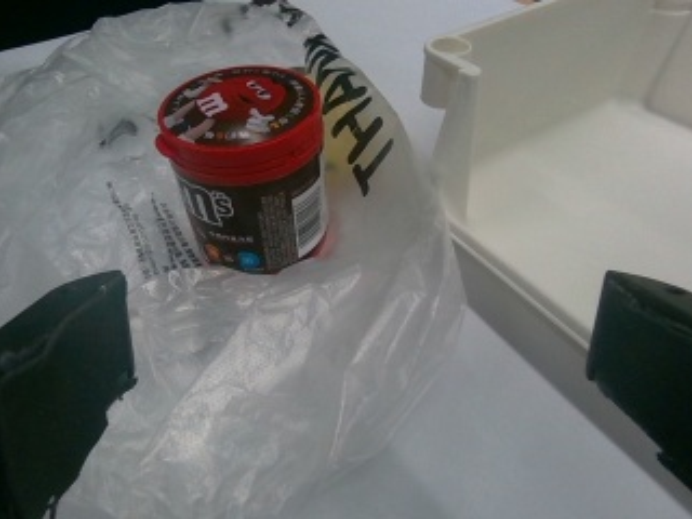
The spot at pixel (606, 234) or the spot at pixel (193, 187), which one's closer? the spot at pixel (193, 187)
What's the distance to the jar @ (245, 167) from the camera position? 16.6 centimeters
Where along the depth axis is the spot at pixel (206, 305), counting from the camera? 17.4 centimeters
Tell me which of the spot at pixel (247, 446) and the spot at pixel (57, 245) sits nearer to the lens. the spot at pixel (247, 446)
